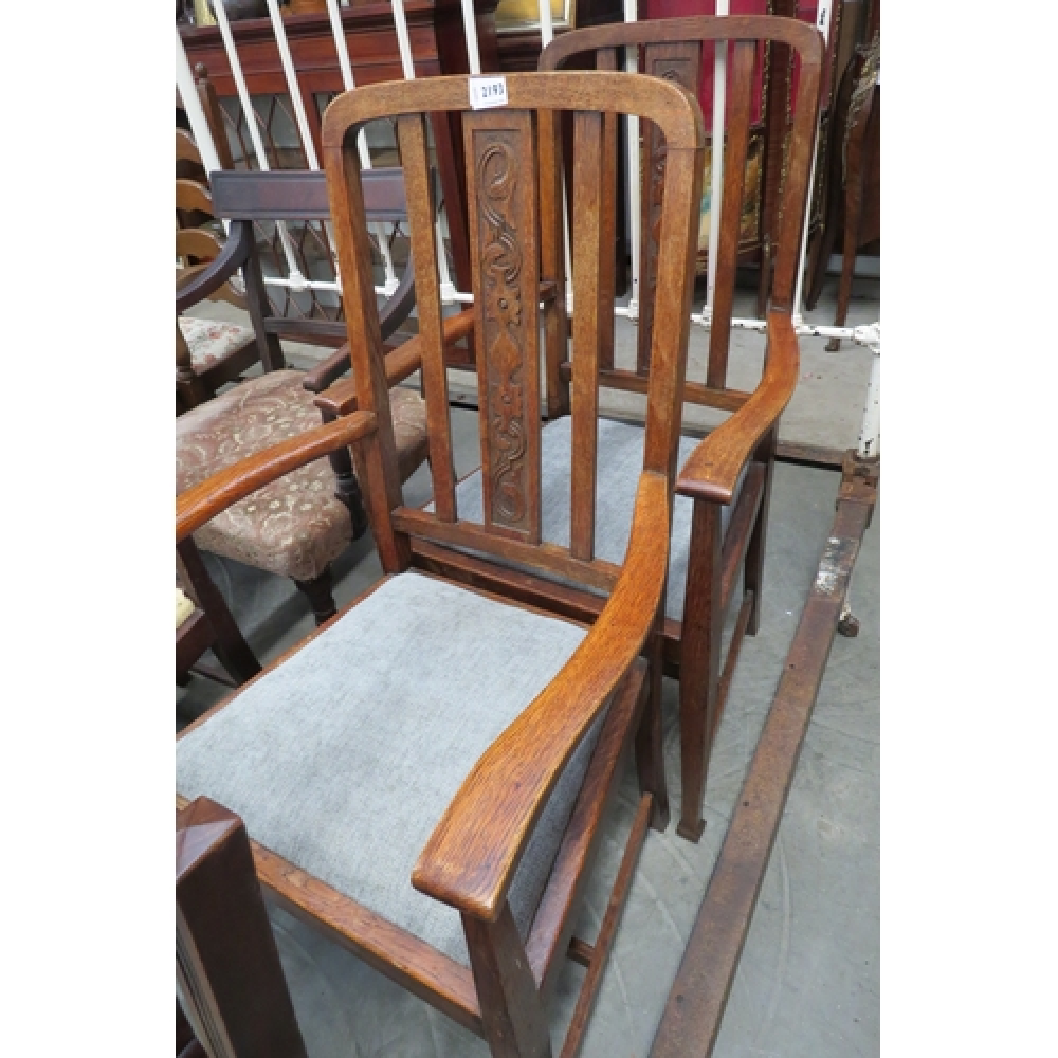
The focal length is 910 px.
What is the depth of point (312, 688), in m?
1.007
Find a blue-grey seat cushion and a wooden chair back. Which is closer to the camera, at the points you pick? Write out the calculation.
Blue-grey seat cushion: at (388, 741), depth ~ 94.4 cm
Wooden chair back: at (515, 301), depth ~ 104.9 cm
Compare the depths: 94.4 < 104.9
Answer: blue-grey seat cushion
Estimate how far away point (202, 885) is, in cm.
50.2
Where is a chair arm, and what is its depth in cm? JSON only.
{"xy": [546, 735], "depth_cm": 74.6}
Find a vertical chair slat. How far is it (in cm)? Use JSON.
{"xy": [587, 324], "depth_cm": 98.9}
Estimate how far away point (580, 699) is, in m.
0.777
